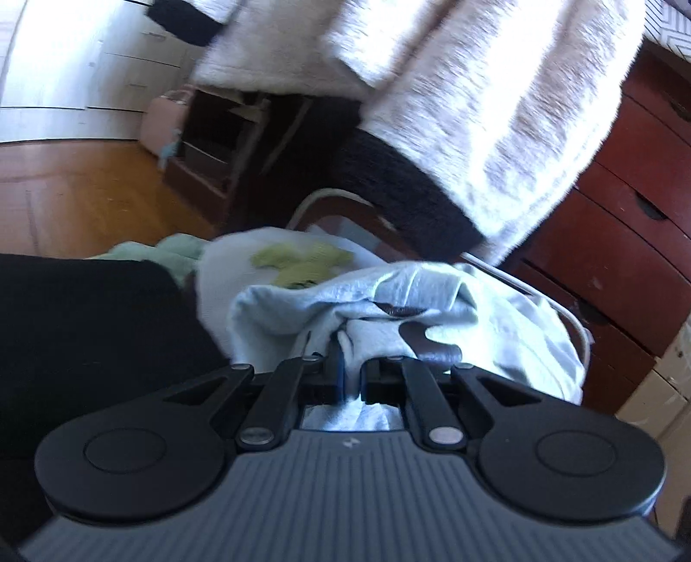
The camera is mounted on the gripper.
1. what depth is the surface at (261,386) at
0.089 m
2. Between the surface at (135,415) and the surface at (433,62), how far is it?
0.308 m
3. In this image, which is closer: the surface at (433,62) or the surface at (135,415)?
The surface at (135,415)
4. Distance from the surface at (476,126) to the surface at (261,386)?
0.249 m
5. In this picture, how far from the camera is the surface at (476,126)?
0.232 m
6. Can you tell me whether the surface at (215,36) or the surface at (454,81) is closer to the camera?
The surface at (454,81)
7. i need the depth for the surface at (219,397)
0.074 m
